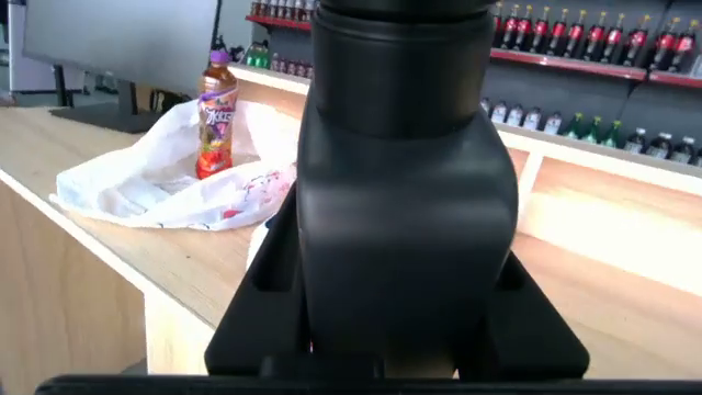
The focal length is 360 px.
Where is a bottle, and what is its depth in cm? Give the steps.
Location: (217, 81)
Edges: (200, 115), (233, 116)
Size in pixels = sqrt((233 - 200)^2 + (116 - 115)^2) = 33 px
Real size: about 4.9 cm
Distance from the camera = focal length * real size / size in pixels = 360 * 4.9 / 33 = 53.5 cm
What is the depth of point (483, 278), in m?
0.063
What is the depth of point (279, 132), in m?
0.575
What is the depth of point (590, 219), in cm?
52.1
